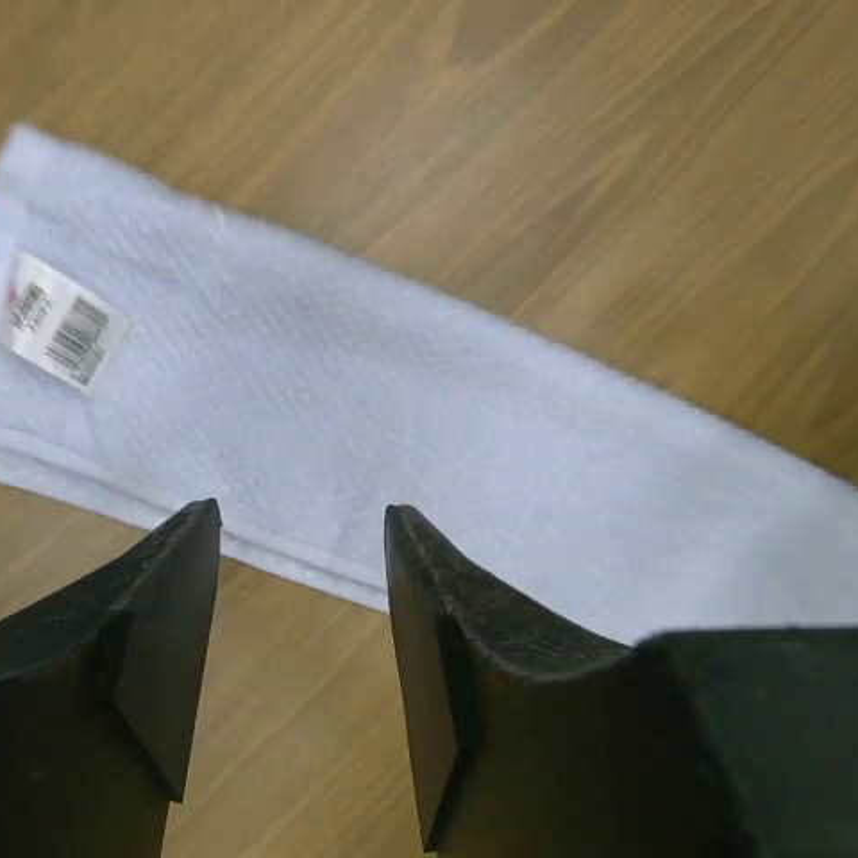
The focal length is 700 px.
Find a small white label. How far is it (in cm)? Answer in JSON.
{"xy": [56, 322], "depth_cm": 25.5}
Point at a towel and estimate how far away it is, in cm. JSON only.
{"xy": [281, 379], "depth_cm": 26.9}
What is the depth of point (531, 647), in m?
0.074
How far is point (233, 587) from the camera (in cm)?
27.3
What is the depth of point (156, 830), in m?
0.084
